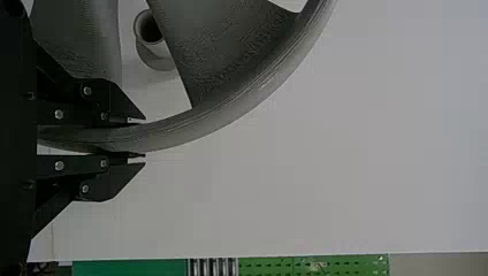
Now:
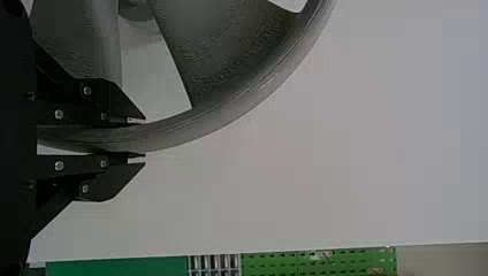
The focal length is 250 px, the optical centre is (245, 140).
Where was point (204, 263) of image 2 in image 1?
[203, 271]
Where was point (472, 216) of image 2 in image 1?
[432, 229]
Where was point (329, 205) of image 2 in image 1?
[312, 217]
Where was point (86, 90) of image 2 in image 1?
on the gripper
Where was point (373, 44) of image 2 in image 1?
[350, 84]
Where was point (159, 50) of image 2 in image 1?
[174, 85]
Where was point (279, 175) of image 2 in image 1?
[270, 191]
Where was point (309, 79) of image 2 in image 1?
[296, 112]
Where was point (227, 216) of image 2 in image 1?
[226, 225]
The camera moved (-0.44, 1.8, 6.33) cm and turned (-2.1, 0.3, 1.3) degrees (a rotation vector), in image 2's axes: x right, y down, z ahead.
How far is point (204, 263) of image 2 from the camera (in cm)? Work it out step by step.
In image 1: (203, 271)
Lens distortion: small
Corrected for the turn = (203, 271) rotated by (2.1, -0.3, -1.3) degrees = (205, 261)
Disparity in y = 261 − 263 = -2 px, too small to triangulate
Depth ≈ 103.6 cm
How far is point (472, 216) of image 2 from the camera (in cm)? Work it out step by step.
In image 1: (432, 229)
Lens distortion: small
Corrected for the turn = (432, 229) rotated by (2.1, -0.3, -1.3) degrees = (430, 214)
Disparity in x = 430 − 472 = -42 px
Pixels from centre = 430 − 245 = 185 px
Depth = (focal length × move right − pixels from centre × move ahead) ÷ disparity = (250 × (-0.44) − 185 × 6.33) ÷ (-42) = (-110 − 1171.05) ÷ (-42) = -1281.05 ÷ (-42) = 30.5 cm
